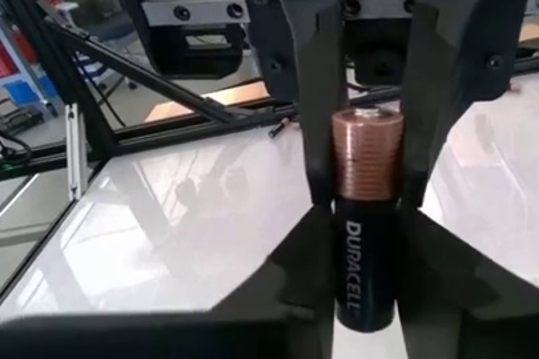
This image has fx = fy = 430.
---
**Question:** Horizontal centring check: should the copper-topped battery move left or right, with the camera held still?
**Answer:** Left.

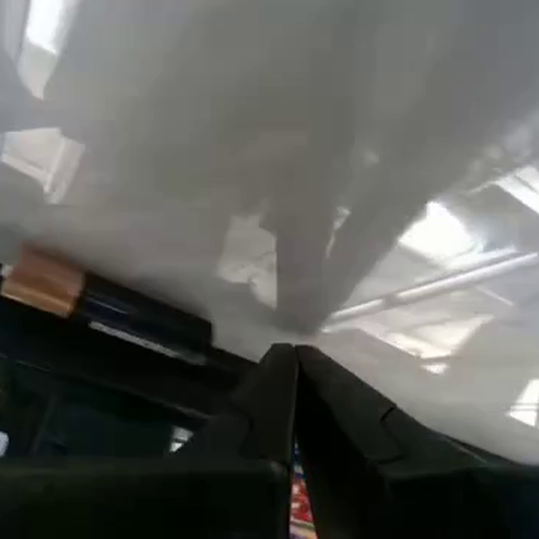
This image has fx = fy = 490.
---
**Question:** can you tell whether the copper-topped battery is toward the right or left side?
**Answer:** Left.

